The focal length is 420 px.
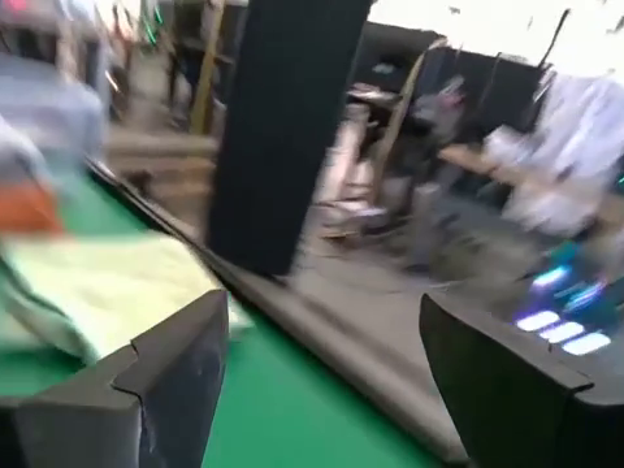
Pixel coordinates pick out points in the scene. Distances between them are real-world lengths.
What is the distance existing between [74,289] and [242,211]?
1862 mm

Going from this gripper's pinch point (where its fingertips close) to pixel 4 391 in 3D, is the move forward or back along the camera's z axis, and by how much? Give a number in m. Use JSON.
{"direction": "forward", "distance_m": 0.168}

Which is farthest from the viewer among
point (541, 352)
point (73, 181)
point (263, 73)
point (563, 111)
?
point (563, 111)

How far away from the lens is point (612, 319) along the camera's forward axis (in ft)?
8.02

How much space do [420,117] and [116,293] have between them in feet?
10.27

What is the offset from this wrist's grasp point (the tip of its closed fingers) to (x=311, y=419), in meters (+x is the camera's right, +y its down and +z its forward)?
(-0.006, 0.134, 0.234)

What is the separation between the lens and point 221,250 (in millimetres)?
2290

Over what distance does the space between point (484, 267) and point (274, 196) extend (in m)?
1.94

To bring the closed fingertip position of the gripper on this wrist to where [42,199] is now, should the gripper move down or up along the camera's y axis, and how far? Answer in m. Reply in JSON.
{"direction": "up", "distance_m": 0.057}

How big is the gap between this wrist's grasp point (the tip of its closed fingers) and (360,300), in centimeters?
244.4

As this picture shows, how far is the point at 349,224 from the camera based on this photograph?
129.61 inches

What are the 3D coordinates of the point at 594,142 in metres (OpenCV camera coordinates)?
(1.991, -0.647, 3.039)

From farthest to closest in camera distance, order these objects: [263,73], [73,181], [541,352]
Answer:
[263,73], [73,181], [541,352]

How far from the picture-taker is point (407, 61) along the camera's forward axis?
10.185 ft

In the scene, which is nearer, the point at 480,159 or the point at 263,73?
the point at 263,73

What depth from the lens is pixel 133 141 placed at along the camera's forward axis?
423.7cm

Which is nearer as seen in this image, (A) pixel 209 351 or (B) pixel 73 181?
(A) pixel 209 351

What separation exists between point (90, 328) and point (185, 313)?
0.29 m

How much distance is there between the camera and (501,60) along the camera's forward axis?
3084 mm

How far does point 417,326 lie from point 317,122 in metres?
1.27

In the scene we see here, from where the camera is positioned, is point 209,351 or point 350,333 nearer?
point 209,351

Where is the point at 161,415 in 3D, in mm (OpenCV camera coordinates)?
(-23, 28, 63)

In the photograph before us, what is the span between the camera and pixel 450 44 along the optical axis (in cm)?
312.3

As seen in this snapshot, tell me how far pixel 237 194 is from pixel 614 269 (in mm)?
2243

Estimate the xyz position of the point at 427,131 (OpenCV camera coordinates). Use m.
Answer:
(0.901, -0.804, 3.349)

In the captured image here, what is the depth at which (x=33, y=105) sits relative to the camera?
0.49 m

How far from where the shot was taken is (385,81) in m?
3.20
